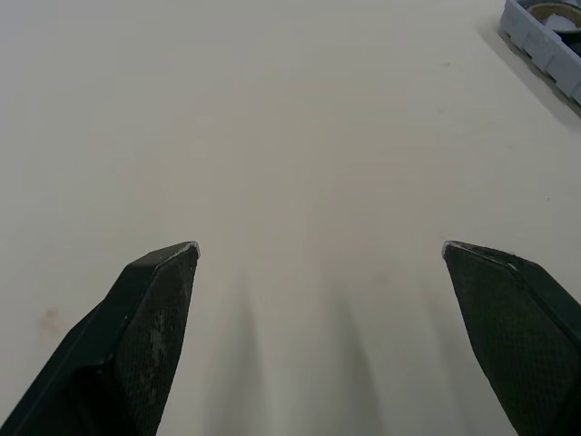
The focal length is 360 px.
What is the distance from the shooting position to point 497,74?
22.5cm

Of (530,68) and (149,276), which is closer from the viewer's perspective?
(149,276)

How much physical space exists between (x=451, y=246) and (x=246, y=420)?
0.087 meters

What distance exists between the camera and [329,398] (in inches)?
4.91

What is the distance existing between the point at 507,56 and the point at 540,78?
1.05 inches

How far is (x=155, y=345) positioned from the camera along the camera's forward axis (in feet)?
0.227

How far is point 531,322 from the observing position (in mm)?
66

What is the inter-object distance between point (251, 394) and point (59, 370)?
8.2cm

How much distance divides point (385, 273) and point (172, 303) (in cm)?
9.4

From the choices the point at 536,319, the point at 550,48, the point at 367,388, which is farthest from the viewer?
the point at 550,48

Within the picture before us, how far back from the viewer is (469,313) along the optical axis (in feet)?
0.292

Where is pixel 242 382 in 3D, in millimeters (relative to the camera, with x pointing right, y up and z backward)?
(-18, -57, -126)

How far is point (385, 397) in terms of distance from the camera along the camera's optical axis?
0.123 m

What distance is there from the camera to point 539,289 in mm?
68

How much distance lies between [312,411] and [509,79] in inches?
8.77

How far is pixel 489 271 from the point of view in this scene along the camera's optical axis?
8.0cm

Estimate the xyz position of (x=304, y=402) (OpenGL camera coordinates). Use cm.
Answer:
(0.3, -6.3, -12.4)

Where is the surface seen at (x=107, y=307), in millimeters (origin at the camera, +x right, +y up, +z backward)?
(-33, -16, -63)

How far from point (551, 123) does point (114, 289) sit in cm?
23.3

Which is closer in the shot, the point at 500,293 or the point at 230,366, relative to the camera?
the point at 500,293

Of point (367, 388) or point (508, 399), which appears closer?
point (508, 399)

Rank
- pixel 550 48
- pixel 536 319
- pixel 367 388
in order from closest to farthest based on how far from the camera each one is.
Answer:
pixel 536 319 → pixel 367 388 → pixel 550 48

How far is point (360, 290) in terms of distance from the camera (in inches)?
5.73
